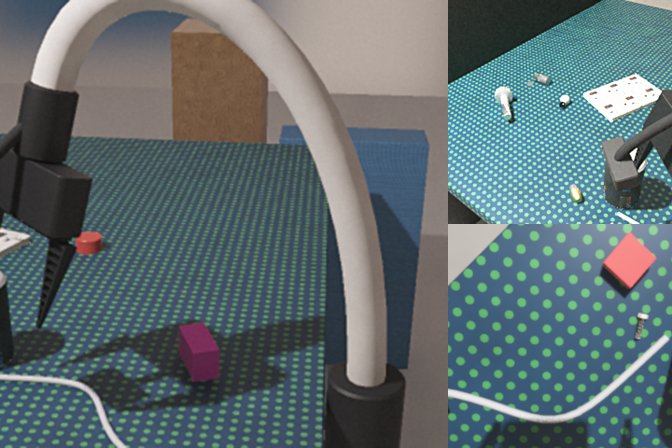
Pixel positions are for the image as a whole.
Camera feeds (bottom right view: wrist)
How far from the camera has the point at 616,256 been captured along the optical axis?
0.621 ft

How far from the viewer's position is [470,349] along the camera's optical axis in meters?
0.234

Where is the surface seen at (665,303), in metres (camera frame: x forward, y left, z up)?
(0.207, -0.093, 0.029)

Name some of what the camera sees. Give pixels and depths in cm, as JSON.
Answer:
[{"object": "block", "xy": [628, 260], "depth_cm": 18.9}, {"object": "bolt", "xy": [640, 324], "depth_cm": 20.7}]

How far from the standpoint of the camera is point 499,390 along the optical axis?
23.8 cm

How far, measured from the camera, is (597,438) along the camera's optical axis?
235 mm

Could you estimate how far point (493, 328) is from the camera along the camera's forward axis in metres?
0.229

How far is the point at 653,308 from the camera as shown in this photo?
0.208 meters

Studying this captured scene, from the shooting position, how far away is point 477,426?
0.246 m

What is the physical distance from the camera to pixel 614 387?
218mm

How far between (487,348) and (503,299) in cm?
4.6

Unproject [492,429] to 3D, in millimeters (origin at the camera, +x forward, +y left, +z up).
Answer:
(245, 63, -89)
